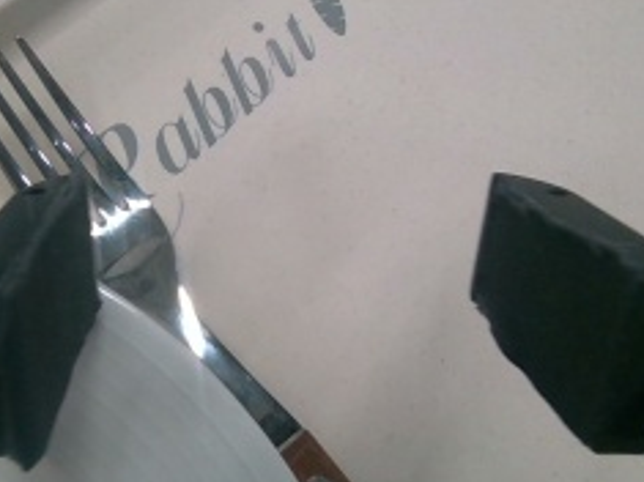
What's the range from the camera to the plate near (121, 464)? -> About 98 mm
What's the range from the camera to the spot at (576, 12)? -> About 189 mm
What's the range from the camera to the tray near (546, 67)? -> About 181 mm
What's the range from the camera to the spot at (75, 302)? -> About 87 mm
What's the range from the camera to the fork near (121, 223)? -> About 136 mm
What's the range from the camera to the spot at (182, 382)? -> About 101 mm
